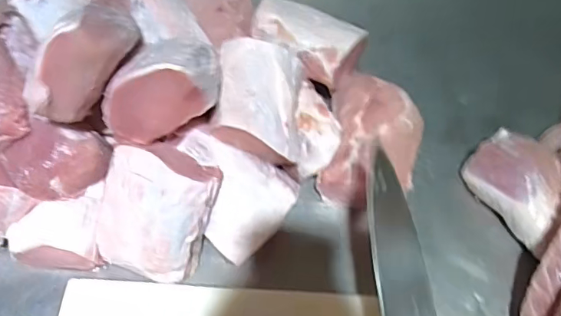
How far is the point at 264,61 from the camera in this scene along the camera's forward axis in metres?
0.575

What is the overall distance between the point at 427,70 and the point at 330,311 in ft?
1.350

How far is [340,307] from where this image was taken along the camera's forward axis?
550 millimetres

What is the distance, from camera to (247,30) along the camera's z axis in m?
0.706

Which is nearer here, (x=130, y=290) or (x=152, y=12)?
(x=130, y=290)

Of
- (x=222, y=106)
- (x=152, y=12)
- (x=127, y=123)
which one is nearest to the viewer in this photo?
(x=127, y=123)

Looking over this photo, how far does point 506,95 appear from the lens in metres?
0.755

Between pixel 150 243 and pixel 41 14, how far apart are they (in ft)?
0.971

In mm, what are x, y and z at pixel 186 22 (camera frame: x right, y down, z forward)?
(-122, -176, 631)

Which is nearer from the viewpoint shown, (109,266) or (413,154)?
(109,266)

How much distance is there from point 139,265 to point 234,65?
25.6 centimetres

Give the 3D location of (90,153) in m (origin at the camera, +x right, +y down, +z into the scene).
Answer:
(-0.207, -0.005, 0.517)

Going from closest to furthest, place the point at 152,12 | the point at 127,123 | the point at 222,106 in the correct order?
the point at 127,123, the point at 222,106, the point at 152,12

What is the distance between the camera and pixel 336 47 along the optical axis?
0.661m

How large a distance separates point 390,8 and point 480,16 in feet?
0.507

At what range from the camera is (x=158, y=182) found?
49.6 cm

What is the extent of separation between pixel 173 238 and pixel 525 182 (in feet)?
1.385

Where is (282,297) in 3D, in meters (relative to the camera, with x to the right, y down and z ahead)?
(0.002, 0.162, 0.556)

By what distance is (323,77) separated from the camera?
0.667 meters

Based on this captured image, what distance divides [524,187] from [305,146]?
266 millimetres

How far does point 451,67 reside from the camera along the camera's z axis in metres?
0.773

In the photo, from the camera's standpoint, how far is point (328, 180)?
598 mm
